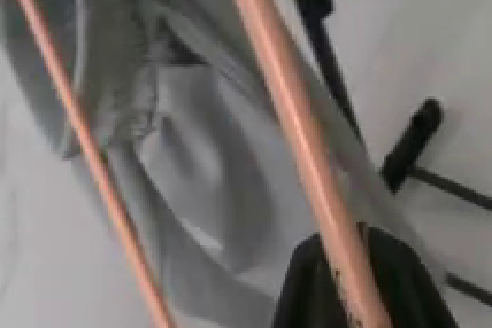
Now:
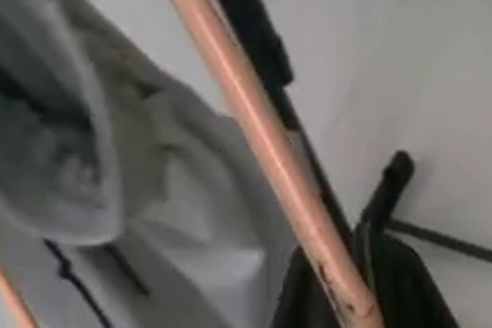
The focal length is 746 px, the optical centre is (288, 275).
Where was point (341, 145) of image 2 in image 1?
[373, 84]
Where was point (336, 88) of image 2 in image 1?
[374, 26]
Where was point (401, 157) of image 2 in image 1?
[430, 105]
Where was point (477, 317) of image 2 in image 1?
out of view
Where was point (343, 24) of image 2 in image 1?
out of view
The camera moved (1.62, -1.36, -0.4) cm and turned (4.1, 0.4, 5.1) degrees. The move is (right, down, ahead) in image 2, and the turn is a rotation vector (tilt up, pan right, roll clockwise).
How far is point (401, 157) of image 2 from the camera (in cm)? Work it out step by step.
Same point in image 1: (430, 105)
Lens distortion: small
Corrected for the turn = (430, 105) rotated by (-4.1, -0.4, -5.1) degrees = (410, 149)
Disparity in x = 410 - 401 = 9 px, too small to triangulate
Depth ≈ 128.4 cm
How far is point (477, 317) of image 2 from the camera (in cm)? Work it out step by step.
Same point in image 1: out of view, so can't triangulate
Depth ≈ 116.7 cm
